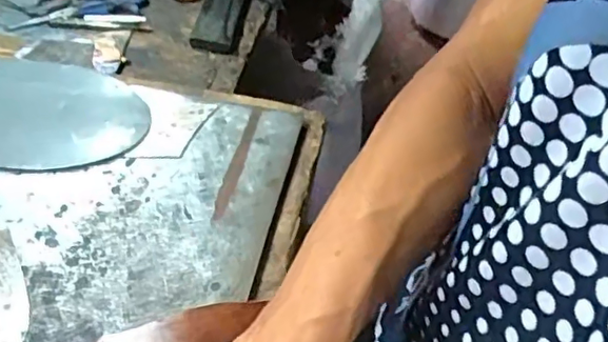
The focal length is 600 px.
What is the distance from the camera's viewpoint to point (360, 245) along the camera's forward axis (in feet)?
1.156

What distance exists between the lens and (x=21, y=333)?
0.441 m

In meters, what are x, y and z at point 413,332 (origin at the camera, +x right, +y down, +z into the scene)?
(0.069, 0.102, 0.401)

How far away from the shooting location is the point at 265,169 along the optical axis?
0.557m

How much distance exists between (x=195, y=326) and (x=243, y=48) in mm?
397

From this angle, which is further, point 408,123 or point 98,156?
point 98,156

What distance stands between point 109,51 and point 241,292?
0.371 meters

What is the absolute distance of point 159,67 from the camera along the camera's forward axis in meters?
0.686

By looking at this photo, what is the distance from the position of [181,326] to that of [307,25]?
835 mm

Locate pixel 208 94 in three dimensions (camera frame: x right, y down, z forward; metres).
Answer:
(-0.102, -0.082, 0.631)

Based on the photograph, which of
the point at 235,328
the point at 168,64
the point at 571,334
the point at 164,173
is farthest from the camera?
the point at 168,64

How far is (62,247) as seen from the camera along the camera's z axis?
0.493 metres

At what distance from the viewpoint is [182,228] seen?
0.515 metres

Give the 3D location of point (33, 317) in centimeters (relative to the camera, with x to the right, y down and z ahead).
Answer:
(-21.0, 11.4, 45.1)

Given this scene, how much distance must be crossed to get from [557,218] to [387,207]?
113mm

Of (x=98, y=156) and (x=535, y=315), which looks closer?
(x=535, y=315)

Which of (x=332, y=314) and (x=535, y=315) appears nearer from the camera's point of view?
(x=535, y=315)

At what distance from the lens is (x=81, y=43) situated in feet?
2.285

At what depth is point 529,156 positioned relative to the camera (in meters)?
0.301

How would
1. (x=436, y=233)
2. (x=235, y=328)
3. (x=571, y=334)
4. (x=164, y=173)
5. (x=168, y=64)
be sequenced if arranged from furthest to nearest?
(x=168, y=64), (x=164, y=173), (x=235, y=328), (x=436, y=233), (x=571, y=334)

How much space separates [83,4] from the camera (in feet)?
2.458

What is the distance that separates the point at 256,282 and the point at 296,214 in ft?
0.272

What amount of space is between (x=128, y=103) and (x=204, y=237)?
7.34 inches
